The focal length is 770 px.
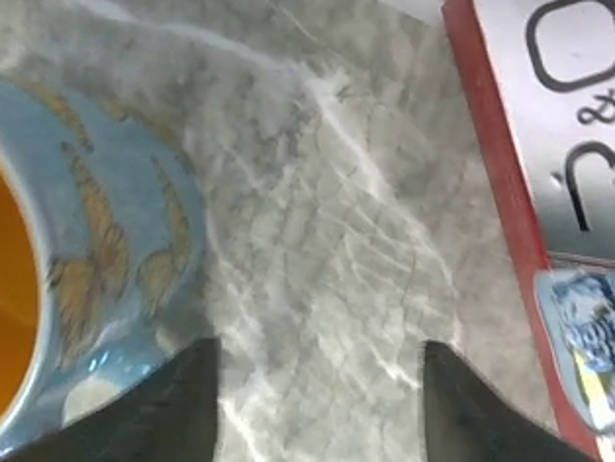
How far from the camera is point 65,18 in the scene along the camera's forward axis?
0.255 m

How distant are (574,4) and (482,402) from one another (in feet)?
0.431

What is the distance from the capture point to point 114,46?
0.834 ft

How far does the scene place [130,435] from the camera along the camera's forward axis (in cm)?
9.7

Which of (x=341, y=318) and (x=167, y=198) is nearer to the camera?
(x=167, y=198)

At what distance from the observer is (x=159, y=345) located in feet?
0.836

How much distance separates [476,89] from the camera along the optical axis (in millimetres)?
222

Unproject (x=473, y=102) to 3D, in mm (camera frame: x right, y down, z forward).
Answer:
(50, -39, 233)

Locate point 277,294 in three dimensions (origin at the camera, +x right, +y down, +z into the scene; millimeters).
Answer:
(-10, 21, 257)

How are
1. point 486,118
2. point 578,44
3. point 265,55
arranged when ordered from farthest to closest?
point 265,55 > point 486,118 > point 578,44

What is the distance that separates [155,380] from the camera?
0.395ft

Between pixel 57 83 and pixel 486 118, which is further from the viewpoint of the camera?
pixel 57 83

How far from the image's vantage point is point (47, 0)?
255mm

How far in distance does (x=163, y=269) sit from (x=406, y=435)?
104 mm

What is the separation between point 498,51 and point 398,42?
0.160 ft

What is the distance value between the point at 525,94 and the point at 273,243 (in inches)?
3.77

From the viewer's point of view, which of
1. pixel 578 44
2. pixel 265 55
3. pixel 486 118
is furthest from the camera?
pixel 265 55

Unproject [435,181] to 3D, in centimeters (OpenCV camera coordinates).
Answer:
(4.1, -1.6, 24.6)

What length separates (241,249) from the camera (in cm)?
25.6

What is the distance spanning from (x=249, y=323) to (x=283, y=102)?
0.241 feet

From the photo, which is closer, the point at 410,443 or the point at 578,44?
the point at 578,44

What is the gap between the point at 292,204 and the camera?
0.253 metres

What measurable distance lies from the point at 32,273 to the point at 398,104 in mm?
131
